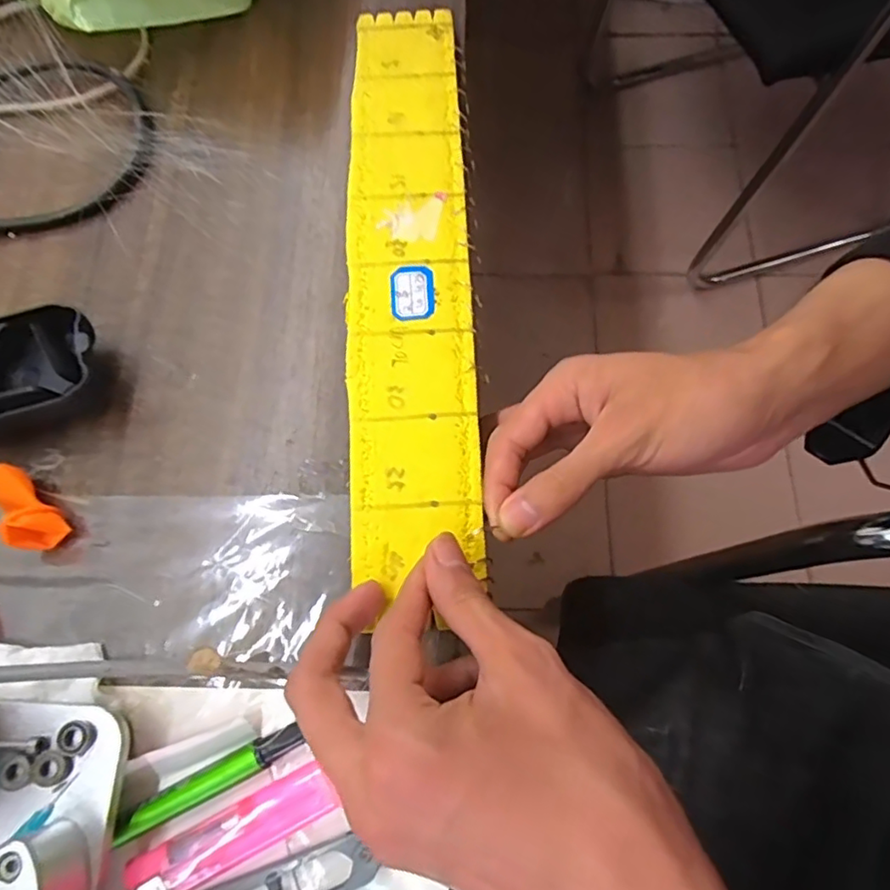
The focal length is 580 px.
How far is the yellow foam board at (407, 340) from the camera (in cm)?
29.3
